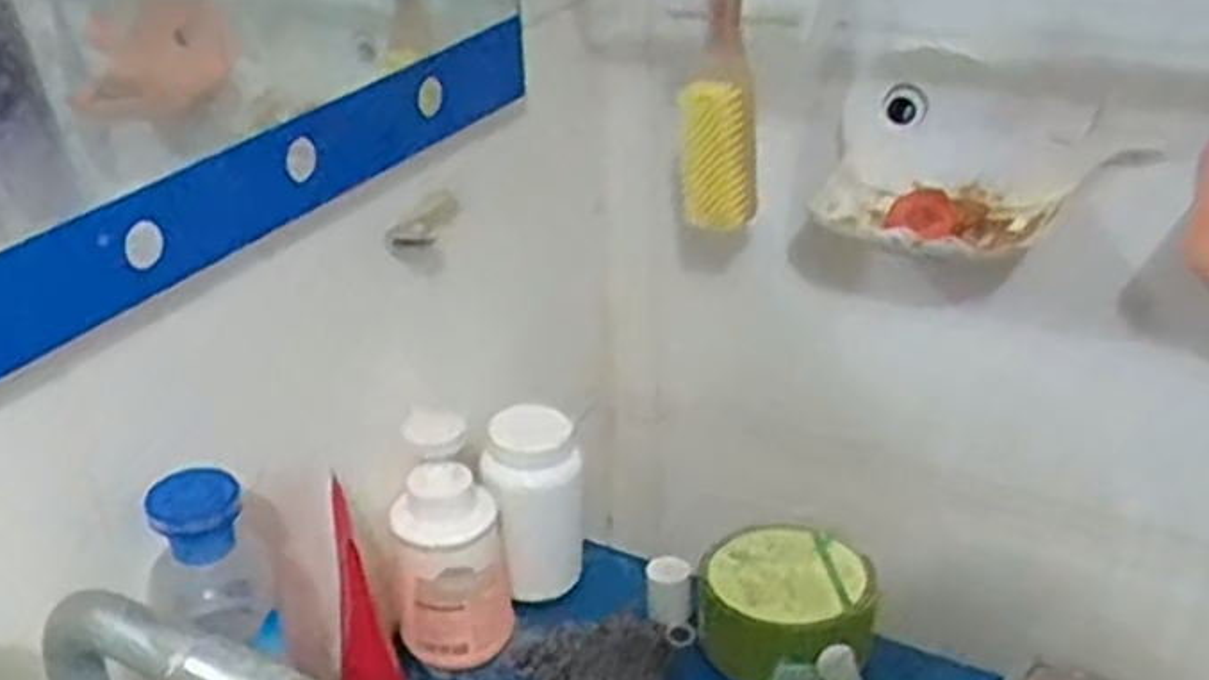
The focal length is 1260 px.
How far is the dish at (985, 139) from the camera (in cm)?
68.3
